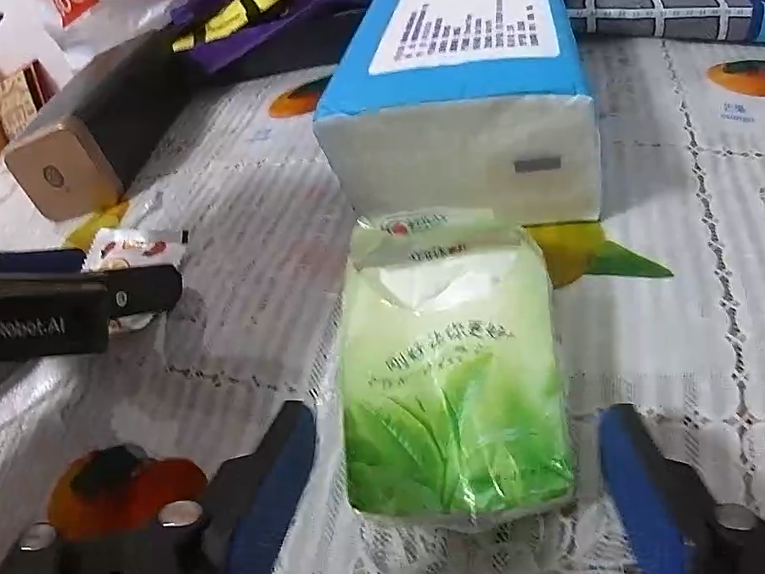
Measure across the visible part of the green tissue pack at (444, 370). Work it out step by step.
Actual size ≈ 5.1 cm
Edge pixels: (338, 379), (556, 362)
Size in pixels = √((556 - 338)² + (379 - 362)²) = 219 px
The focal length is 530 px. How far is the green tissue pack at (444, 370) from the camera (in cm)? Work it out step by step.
Depth = focal length · actual size / size in pixels = 530 · 5.1 / 219 = 12.3 cm
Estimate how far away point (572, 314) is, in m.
0.158
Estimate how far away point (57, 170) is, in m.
0.239
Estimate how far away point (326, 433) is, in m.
0.147
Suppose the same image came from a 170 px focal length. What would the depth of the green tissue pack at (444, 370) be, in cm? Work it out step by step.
Depth = focal length · actual size / size in pixels = 170 · 5.1 / 219 = 4.0 cm
